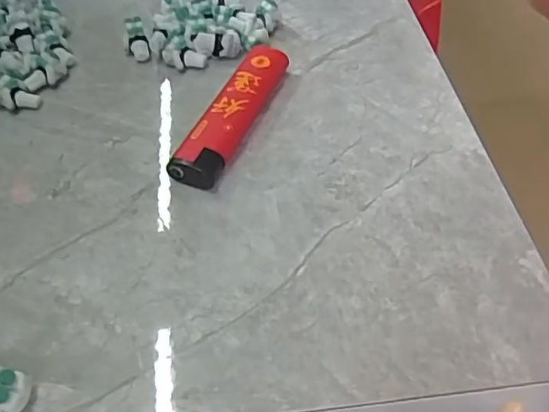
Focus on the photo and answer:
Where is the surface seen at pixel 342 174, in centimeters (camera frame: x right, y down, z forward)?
(2.6, -1.2, 21.4)

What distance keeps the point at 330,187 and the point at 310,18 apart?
0.111 m

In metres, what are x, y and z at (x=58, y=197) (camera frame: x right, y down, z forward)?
(-0.080, -0.003, 0.206)

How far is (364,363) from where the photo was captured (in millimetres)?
166

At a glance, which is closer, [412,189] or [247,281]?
[247,281]

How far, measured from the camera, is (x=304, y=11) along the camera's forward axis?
283 millimetres

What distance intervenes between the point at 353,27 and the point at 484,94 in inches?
53.50

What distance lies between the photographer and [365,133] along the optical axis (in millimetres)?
227

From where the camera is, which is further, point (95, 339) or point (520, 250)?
point (520, 250)

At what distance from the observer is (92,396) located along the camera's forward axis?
0.160 metres

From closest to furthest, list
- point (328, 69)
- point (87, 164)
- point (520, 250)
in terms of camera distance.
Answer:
1. point (520, 250)
2. point (87, 164)
3. point (328, 69)

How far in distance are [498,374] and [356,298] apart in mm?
46

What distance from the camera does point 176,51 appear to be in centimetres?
24.6

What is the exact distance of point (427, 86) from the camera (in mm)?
247

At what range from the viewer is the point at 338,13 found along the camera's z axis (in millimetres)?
283

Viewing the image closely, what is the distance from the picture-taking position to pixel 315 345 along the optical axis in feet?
0.557

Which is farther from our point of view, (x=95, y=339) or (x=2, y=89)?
(x=2, y=89)

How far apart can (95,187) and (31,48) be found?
94 millimetres

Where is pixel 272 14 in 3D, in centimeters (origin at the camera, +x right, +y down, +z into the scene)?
(-0.1, -9.0, 26.5)

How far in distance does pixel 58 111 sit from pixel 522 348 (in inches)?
7.69

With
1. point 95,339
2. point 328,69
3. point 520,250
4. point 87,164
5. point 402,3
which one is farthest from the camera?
point 402,3

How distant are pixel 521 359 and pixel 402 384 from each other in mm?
37

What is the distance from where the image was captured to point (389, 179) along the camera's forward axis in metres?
0.212
